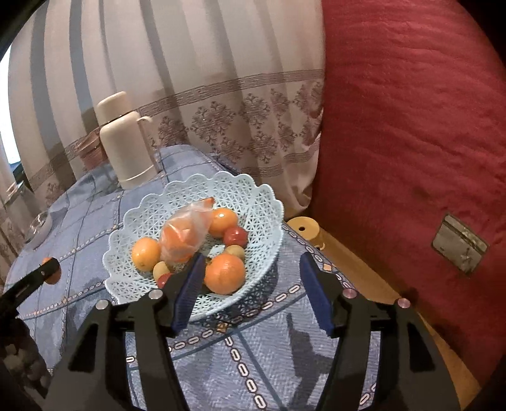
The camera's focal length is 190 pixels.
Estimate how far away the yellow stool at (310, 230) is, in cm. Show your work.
True size ≈ 21.0 cm
Endpoints: (295, 217), (323, 241)
Size in pixels = √((323 − 295)² + (241 − 217)²) = 37 px
Distance from the camera = focal length × true size ÷ size in pixels = 190 × 21.0 ÷ 37 = 107.8 cm
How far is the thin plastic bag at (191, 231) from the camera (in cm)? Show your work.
True size ≈ 4.5 cm
Endpoints: (172, 215), (203, 242)
Size in pixels = √((203 − 172)² + (242 − 215)²) = 41 px
Distance from the camera = focal length × true size ÷ size in pixels = 190 × 4.5 ÷ 41 = 20.9 cm
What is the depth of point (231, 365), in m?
0.119
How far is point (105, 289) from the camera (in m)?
0.201
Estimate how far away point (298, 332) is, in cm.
13.7
